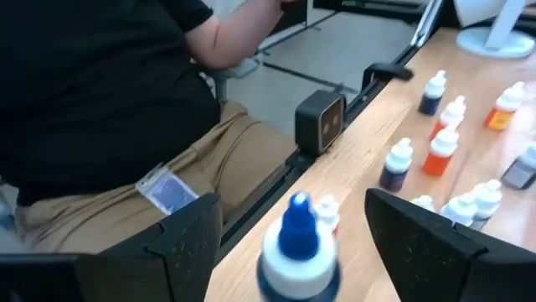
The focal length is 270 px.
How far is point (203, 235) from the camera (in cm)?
8.2
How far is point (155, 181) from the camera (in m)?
0.518
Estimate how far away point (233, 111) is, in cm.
68.8
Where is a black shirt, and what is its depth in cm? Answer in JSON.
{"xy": [109, 104], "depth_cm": 46.1}
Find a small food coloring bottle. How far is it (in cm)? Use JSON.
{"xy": [434, 91], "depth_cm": 29.0}
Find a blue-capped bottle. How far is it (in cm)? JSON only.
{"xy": [298, 268], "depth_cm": 9.2}
